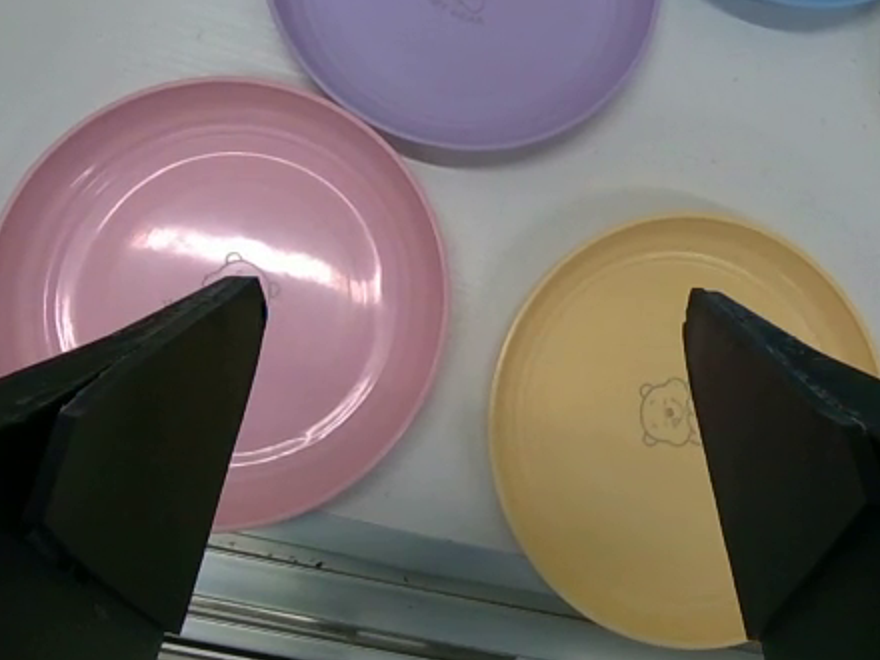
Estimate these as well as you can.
Which way should the yellow plate seen at (601, 473) slide to reach the farther side edge of the photo, right or left?
Left.
Which direction of camera yaw, right or left, would take the yellow plate seen at (601, 473) farther from the middle of the image?
Left.
If one sentence says the pink plate seen at (195, 183) is not left of centre and another says the pink plate seen at (195, 183) is not right of centre, which sentence is correct, the second or the first?
The second.
